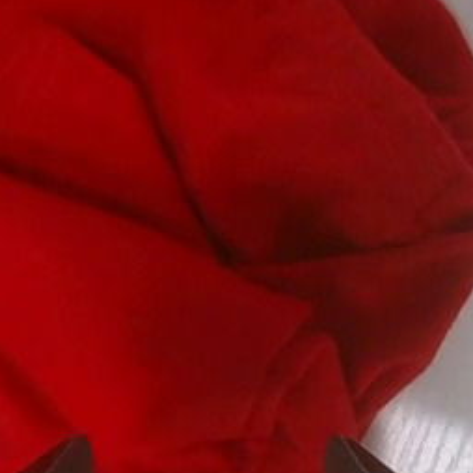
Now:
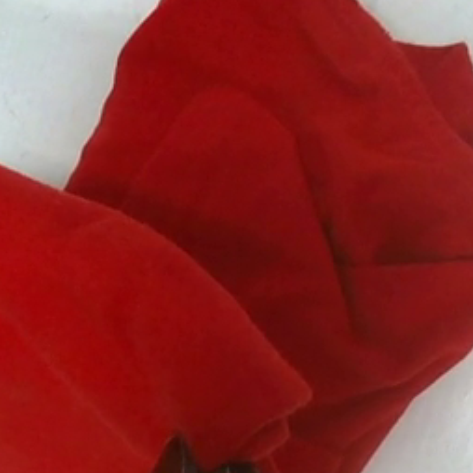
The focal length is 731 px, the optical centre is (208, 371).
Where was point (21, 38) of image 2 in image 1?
out of view
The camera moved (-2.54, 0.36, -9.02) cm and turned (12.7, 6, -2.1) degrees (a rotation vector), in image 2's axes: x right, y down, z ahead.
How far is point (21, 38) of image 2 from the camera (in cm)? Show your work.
In image 1: out of view, so can't triangulate
Depth by eye ≈ 32.6 cm
